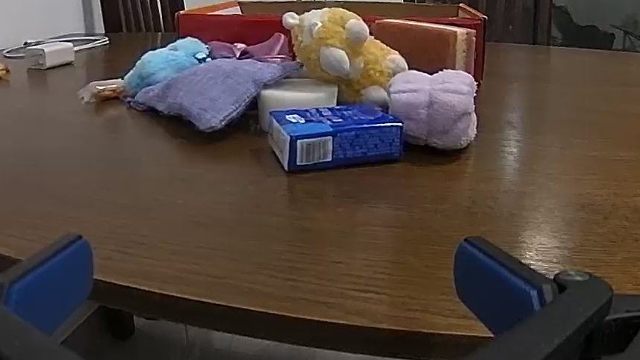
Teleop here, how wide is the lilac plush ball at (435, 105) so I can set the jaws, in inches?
The lilac plush ball at (435, 105): about 2.2in.
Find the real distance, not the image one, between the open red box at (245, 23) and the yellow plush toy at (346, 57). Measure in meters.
I'd say 0.200m.
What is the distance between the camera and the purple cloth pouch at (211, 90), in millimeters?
Depth: 410mm.
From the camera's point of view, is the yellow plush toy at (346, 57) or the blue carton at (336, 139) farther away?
The yellow plush toy is deeper.
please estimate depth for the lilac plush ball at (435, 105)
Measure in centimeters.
About 33.6cm.
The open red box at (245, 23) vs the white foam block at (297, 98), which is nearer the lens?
The white foam block, I think.
